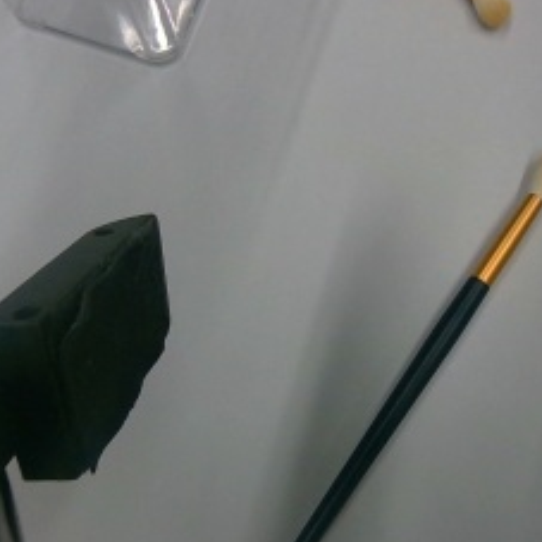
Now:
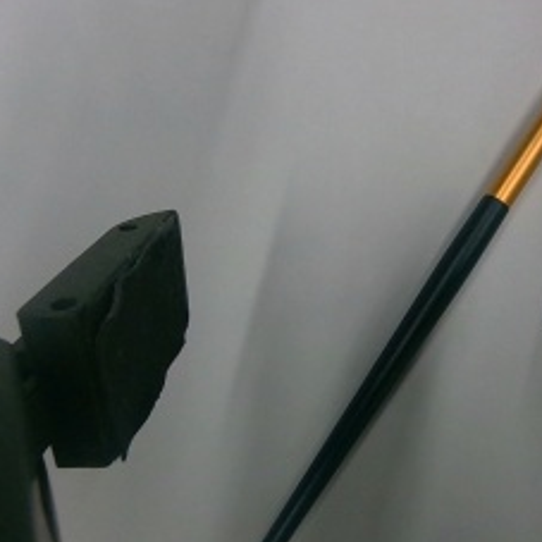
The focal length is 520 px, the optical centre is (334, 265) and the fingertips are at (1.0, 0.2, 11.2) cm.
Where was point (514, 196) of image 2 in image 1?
[493, 279]
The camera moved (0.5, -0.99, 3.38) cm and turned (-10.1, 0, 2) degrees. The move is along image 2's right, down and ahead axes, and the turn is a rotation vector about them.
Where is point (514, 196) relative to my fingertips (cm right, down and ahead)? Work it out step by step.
Same point in image 1: (493, 279)
Lens distortion: small
With the camera's turn undone = (493, 279) rotated by (10.1, 0, -2) degrees = (494, 181)
Shift in x = 494 - 514 = -20 px
Pixels from centre = 494 - 334 = 160 px
Depth = (focal length × move right - pixels from centre × move ahead) / shift = (520 × 0.5 - 160 × 3.38) / (-20) = (260 - 540.8) / (-20) = -280.8 / (-20) = 14.0 cm
Right of the camera = (x - centre x) × depth / focal length = (514 - 334) × 14.0 / 520 = 4.8 cm
Down from the camera = (y - centre y) × depth / focal length = (196 - 265) × 14.0 / 520 = -1.9 cm
Offset = (right, down, depth) - fingertips = (4.8, -1.9, 14.0) - (1.0, 0.2, 11.2) = (3.8, -2.1, 2.8) cm
Between the fingers? no
